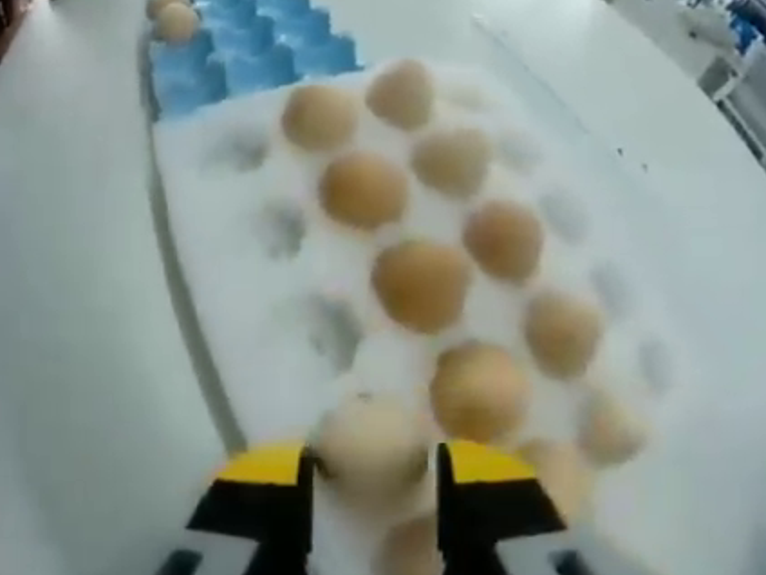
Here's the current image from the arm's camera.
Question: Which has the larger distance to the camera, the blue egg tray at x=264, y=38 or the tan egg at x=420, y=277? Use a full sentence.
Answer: Ranking the blue egg tray at x=264, y=38 and the tan egg at x=420, y=277 by depth, the farther comes out as the blue egg tray.

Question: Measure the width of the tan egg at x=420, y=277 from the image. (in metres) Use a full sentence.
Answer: The tan egg at x=420, y=277 is approximately 0.039 m in width.

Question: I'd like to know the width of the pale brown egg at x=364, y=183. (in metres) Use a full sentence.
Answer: The pale brown egg at x=364, y=183 has a width of 0.039 m.

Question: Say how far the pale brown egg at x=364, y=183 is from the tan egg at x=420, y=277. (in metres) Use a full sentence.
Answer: The actual distance between the pale brown egg at x=364, y=183 and the tan egg at x=420, y=277 is close to 0.051 m.

